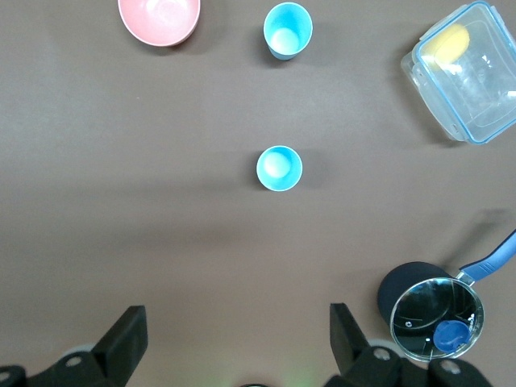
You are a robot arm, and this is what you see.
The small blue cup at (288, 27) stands 5 cm high.
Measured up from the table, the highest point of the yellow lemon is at 6 cm.
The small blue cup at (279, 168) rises 5 cm from the table.
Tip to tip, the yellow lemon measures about 8 cm.
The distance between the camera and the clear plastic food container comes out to 52 cm.
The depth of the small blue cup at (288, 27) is 55 cm.
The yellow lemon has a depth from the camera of 51 cm.
